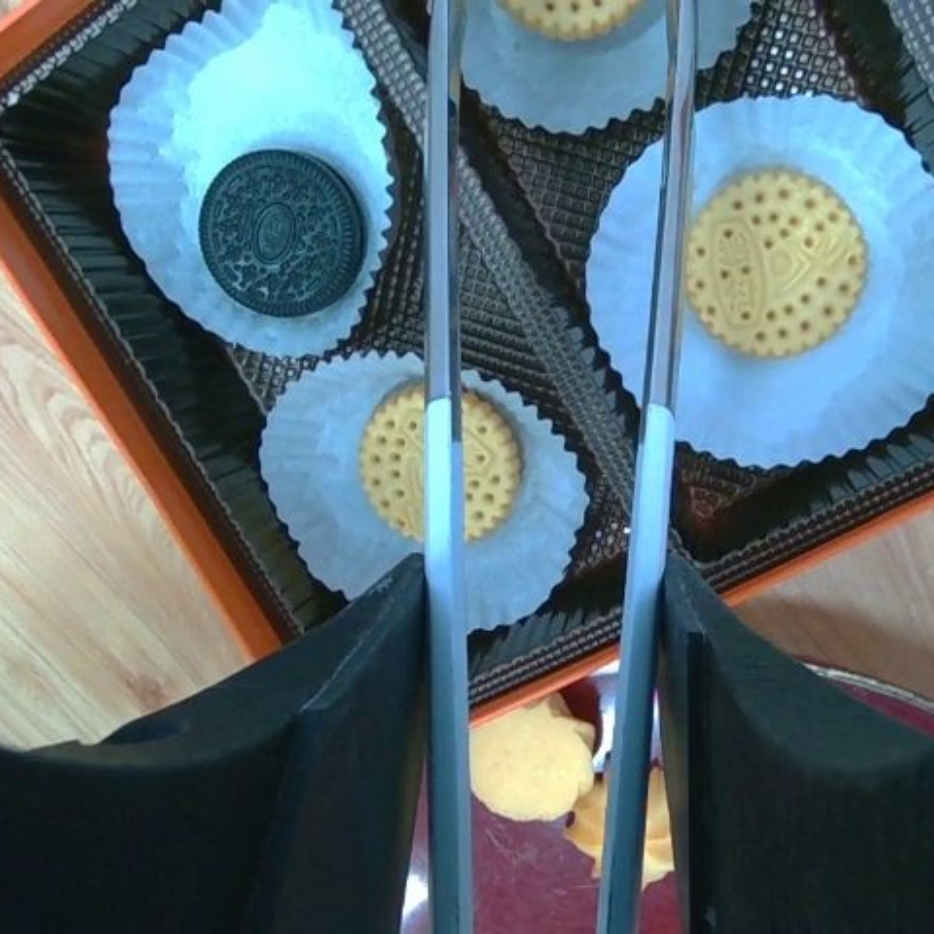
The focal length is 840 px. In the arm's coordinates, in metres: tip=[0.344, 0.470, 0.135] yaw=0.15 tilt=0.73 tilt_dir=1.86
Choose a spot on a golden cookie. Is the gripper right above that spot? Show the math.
Golden cookie: pixel (775, 238)
Spot straight below the gripper: (601, 488)
Offset right in the picture ≈ 0.046 m
Offset up in the picture ≈ 0.067 m
Picture right, in the arm's axes = (cos(yaw), sin(yaw)) = (cos(0.15), sin(0.15)) = (0.989, 0.149)
Picture up, in the arm's axes = (-sin(yaw), cos(yaw)) = (-0.149, 0.989)
Move = offset right * picture right + offset up * picture up = 0.046 * (0.989, 0.149) + 0.067 * (-0.149, 0.989) = (0.036, 0.073) m
Goal = tip + move = (0.344, 0.470) + (0.036, 0.073) = (0.380, 0.543) m
Length of the move = sqrt(0.036^2 + 0.073^2) = 0.081 m
Lined up (within 0.02 m)? 0.081 >= 0.02, so no
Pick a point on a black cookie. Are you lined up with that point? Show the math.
Black cookie: pixel (283, 222)
Spot straight below the gripper: (601, 488)
Offset right in the picture ≈ -0.090 m
Offset up in the picture ≈ 0.073 m
Picture right, in the arm's axes = (cos(yaw), sin(yaw)) = (cos(0.15), sin(0.15)) = (0.989, 0.149)
Picture up, in the arm's axes = (-sin(yaw), cos(yaw)) = (-0.149, 0.989)
Move = offset right * picture right + offset up * picture up = -0.090 * (0.989, 0.149) + 0.073 * (-0.149, 0.989) = (-0.100, 0.059) m
Goal = tip + move = (0.344, 0.470) + (-0.100, 0.059) = (0.244, 0.529) m
Length of the move = sqrt((-0.100)^2 + 0.059^2) = 0.116 m
Lined up (within 0.02 m)? 0.116 >= 0.02, so no
